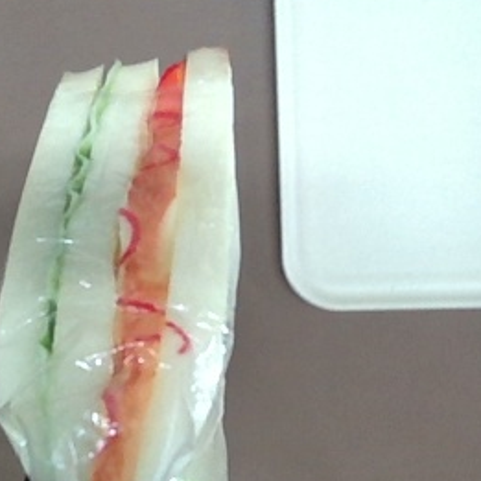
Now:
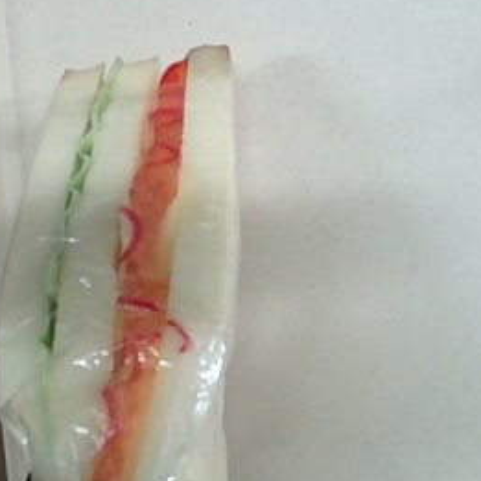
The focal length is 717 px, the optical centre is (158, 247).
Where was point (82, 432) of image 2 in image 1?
moved
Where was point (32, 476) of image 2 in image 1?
on the gripper
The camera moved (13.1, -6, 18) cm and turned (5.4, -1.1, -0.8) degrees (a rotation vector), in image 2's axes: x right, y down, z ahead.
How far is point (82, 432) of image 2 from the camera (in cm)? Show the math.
In image 1: it moved, so can't triangulate
Depth: about 12.9 cm
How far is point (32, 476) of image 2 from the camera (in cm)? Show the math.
In image 1: it moves with the camera, so can't triangulate
Depth: about 13.1 cm
